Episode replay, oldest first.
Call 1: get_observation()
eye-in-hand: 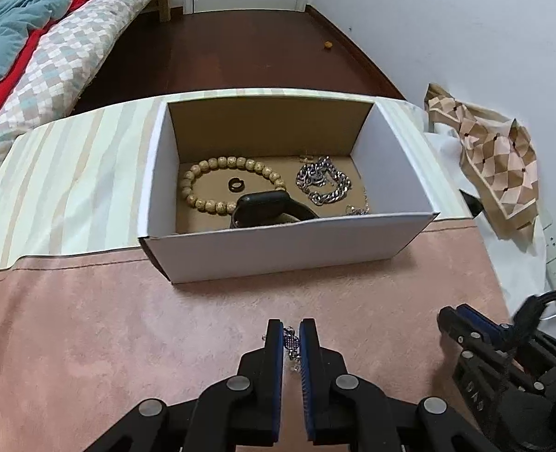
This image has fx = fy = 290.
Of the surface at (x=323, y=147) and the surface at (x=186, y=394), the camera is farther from the surface at (x=323, y=147).
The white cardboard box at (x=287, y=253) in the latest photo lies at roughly 17.5 cm from the camera.
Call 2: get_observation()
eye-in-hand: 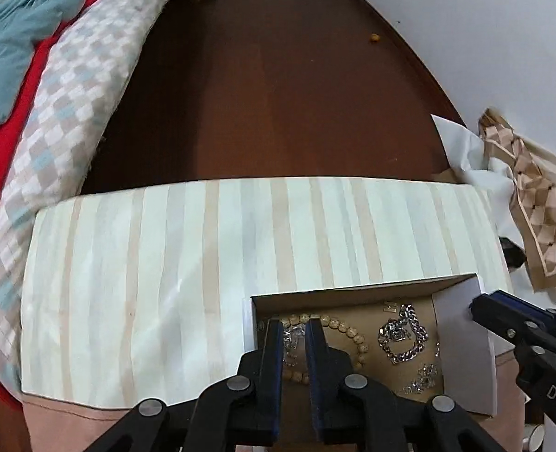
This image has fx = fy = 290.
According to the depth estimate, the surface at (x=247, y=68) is 102.5 cm from the camera.
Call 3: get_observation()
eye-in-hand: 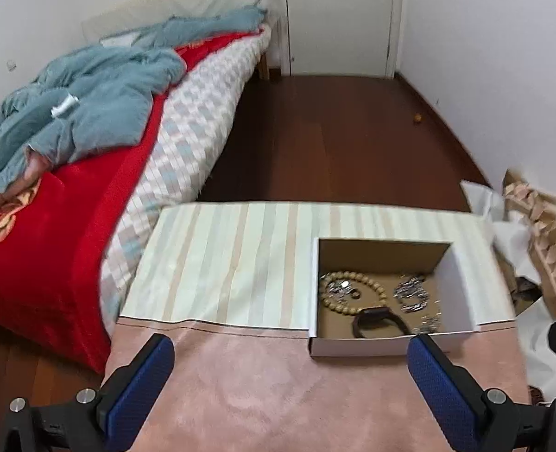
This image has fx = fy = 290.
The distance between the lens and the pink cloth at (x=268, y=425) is 24.5 cm.
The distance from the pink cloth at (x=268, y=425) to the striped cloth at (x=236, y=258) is 22.3 cm.
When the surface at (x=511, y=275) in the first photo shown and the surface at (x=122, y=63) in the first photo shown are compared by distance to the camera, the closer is the surface at (x=511, y=275) in the first photo shown.
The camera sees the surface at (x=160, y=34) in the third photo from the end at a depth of 137.1 cm.
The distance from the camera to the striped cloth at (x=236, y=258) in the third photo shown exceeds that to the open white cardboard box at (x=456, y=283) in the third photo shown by 11.1 cm.
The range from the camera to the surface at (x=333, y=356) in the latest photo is 28.8 cm.
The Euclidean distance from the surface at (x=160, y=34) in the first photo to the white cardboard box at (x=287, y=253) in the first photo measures 186.6 cm.
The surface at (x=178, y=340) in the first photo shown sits 17.0 cm from the camera.
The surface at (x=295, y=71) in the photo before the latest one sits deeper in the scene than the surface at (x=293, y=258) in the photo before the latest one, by 78.5 cm.
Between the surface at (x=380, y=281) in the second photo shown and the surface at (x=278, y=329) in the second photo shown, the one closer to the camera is the surface at (x=278, y=329) in the second photo shown.
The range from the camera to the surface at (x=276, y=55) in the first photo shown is 125.9 cm.
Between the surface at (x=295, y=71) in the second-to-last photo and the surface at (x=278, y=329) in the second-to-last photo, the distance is 114.4 cm.
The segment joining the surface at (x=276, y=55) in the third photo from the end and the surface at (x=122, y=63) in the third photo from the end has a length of 80.1 cm.
